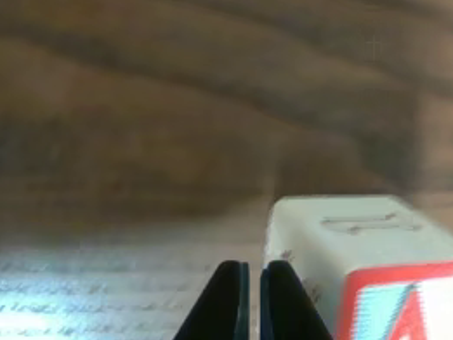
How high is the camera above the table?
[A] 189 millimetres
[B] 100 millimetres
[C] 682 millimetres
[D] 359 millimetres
B
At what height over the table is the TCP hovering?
18 millimetres
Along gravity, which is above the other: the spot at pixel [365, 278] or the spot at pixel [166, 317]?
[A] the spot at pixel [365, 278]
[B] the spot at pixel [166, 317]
A
